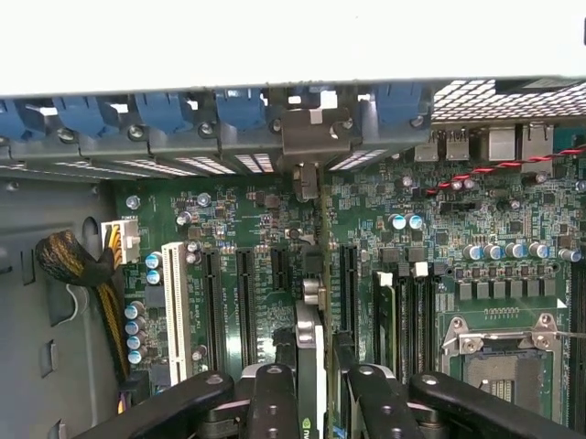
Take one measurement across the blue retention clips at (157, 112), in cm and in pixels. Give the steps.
Actual size: about 1.1 cm
Edges: (140, 114), (183, 111)
Apparent size = sqrt((183 - 140)^2 + (114 - 111)^2) = 43 px
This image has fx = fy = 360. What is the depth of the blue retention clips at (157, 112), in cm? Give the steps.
Depth = focal length * actual size / apparent size = 360 * 1.1 / 43 = 9.2 cm
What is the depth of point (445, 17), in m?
0.063
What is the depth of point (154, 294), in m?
0.211
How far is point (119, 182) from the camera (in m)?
0.212
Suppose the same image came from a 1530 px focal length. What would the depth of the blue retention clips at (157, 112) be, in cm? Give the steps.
Depth = focal length * actual size / apparent size = 1530 * 1.1 / 43 = 39.1 cm
